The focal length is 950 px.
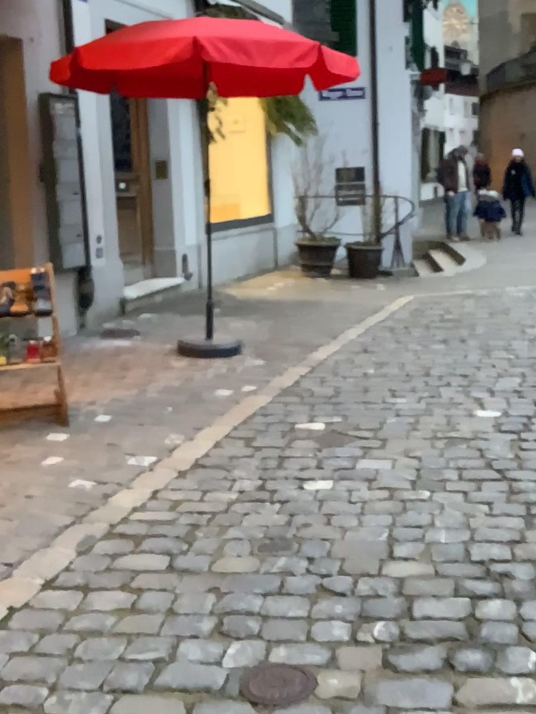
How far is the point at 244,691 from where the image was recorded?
2.45m

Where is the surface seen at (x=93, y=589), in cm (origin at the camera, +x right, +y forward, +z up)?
(-54, 306, -72)

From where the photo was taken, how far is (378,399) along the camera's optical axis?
16.3 ft

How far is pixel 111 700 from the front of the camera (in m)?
2.45

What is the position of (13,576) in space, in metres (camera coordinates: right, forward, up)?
(-0.82, 3.15, -0.70)

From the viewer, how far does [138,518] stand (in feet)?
11.8

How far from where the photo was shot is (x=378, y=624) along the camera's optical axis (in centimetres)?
273

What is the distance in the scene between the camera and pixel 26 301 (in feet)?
15.9

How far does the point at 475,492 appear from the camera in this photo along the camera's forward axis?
3655 millimetres

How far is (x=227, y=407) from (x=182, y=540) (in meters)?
1.54

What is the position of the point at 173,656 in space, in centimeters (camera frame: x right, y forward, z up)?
(-25, 264, -80)

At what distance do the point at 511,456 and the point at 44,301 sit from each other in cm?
243

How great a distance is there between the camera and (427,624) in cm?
270

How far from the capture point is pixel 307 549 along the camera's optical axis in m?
3.25
